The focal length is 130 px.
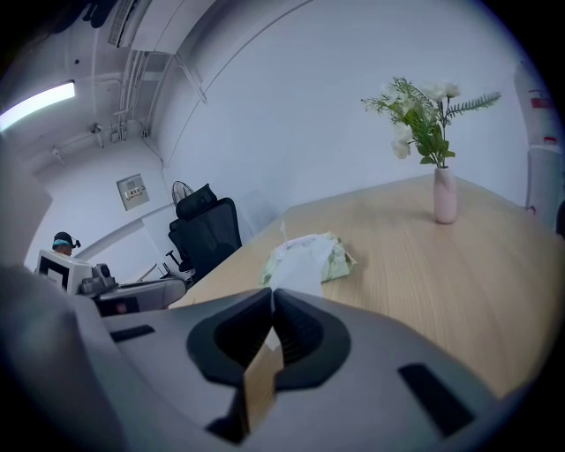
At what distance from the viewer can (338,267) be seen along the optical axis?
0.212 meters

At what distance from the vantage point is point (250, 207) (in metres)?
1.250

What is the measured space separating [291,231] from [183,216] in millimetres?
813

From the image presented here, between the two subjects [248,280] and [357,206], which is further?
[357,206]

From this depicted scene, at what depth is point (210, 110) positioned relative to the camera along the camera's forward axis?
955mm

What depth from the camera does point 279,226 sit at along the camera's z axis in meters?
0.659

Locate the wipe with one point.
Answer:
[296, 273]

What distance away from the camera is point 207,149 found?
1.196 m

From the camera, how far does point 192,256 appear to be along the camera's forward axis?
0.881 m

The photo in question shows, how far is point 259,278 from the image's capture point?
1.061ft

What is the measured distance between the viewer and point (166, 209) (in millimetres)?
2009

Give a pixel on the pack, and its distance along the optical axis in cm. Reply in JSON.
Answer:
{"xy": [335, 257], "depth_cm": 21.3}

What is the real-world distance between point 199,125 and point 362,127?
4.941 feet

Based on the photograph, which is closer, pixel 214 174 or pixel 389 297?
pixel 389 297

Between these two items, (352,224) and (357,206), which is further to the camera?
(357,206)

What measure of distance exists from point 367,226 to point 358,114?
645 millimetres

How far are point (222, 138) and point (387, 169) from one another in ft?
4.247

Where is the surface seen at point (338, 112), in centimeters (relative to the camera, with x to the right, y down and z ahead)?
(33.4, -62.1, 56.8)

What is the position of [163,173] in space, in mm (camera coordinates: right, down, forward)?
(-2137, -971, 1954)
